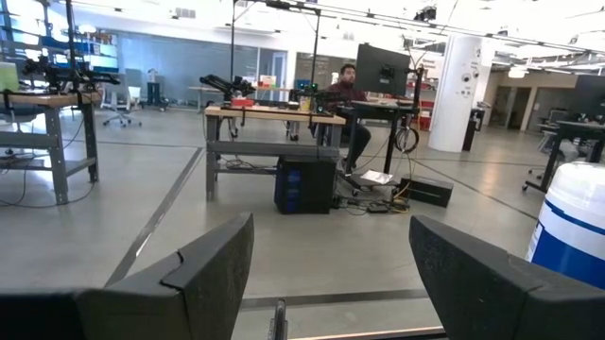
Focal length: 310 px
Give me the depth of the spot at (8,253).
38.5 centimeters
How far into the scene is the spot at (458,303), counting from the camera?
7.9 centimeters
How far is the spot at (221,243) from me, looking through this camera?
8.0 centimeters
